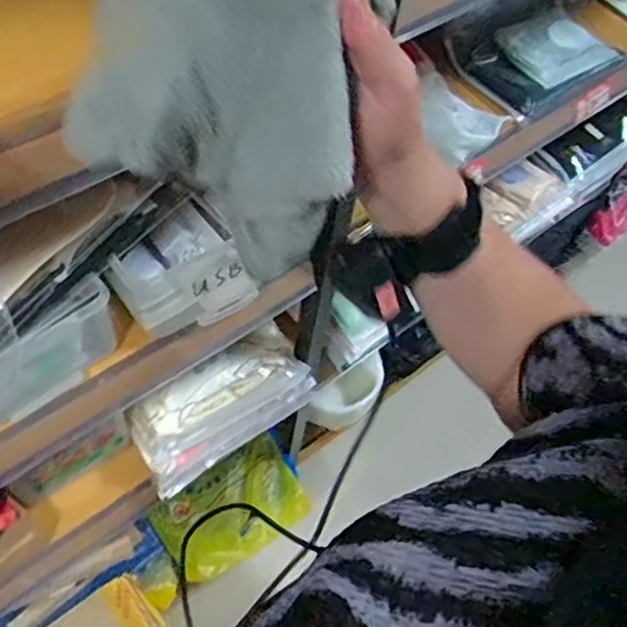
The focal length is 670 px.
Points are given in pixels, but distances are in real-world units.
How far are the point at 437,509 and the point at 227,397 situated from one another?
0.67m

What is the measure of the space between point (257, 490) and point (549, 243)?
896mm

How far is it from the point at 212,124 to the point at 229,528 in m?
1.07

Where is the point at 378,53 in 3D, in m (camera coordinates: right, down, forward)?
(0.029, -0.118, 0.302)

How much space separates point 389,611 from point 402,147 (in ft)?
0.73

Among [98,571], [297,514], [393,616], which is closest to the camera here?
[393,616]

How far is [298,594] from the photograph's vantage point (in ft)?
1.09

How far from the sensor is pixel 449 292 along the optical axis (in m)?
0.44

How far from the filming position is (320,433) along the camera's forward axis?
4.908 ft

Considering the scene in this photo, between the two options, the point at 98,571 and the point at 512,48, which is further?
the point at 98,571

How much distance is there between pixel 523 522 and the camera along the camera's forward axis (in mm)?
278

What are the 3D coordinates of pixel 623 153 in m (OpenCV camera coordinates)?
(0.626, -0.323, 1.348)

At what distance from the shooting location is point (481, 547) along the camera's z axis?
279 mm

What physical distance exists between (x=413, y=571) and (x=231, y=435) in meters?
0.72

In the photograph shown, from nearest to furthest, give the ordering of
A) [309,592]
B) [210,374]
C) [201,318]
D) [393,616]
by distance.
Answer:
[393,616]
[309,592]
[201,318]
[210,374]

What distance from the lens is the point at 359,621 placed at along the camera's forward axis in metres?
0.29

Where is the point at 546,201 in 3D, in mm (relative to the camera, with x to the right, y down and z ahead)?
(436, -209, 1251)

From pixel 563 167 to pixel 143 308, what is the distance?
3.005 ft

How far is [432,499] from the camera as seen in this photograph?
0.32 metres

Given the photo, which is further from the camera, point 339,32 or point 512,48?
point 512,48

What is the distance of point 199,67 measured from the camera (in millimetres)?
319

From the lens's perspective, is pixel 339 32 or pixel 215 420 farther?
pixel 215 420

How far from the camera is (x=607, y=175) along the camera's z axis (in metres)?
1.36
